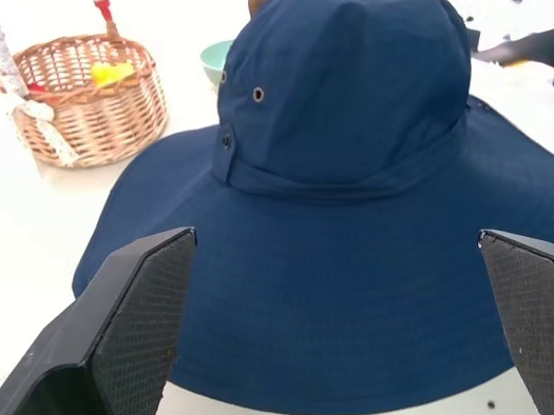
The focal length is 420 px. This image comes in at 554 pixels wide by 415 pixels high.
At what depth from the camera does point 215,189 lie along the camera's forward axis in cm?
22.9

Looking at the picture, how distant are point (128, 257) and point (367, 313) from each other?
0.122 metres

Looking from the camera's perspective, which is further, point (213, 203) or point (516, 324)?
point (213, 203)

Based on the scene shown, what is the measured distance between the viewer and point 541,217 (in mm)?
195

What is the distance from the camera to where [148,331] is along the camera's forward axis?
75 millimetres

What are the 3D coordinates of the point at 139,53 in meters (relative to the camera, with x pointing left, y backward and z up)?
(0.190, -0.587, 0.215)

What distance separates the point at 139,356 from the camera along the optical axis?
72mm

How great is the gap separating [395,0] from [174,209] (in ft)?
0.512

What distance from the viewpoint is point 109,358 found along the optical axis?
0.207 ft

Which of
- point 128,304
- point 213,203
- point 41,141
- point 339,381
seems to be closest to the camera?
point 128,304

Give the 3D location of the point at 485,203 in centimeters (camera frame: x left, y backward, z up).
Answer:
(-10.5, -20.2, 0.2)

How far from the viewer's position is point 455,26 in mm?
212

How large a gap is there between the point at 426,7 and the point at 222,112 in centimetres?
11.7

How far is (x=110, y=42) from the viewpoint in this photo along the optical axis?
0.603 metres

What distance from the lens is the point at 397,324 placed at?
0.559 ft

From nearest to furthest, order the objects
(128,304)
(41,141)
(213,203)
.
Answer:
(128,304)
(213,203)
(41,141)

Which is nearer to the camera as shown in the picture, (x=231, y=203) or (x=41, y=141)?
(x=231, y=203)

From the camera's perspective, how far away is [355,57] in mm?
187

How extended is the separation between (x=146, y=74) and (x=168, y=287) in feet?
1.638

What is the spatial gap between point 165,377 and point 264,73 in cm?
15.6

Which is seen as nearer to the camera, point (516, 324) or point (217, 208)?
point (516, 324)

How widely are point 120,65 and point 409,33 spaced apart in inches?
19.57

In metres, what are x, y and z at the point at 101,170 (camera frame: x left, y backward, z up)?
(0.226, -0.549, 0.048)
